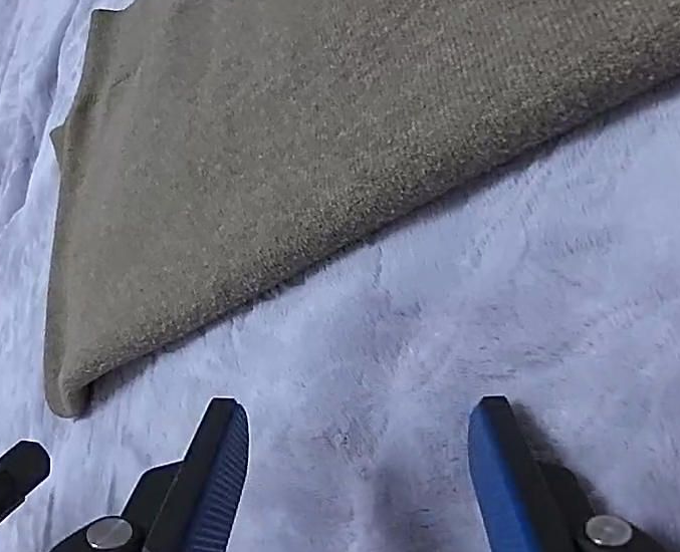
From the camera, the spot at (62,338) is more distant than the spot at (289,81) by 5.3 inches.
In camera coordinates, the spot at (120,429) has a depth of 10.4 inches.
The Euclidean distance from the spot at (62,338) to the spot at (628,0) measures 13.5 inches.
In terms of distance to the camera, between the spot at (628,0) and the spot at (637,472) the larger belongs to the spot at (628,0).
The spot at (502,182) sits 5.4 inches from the camera.
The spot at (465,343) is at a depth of 5.2 inches.
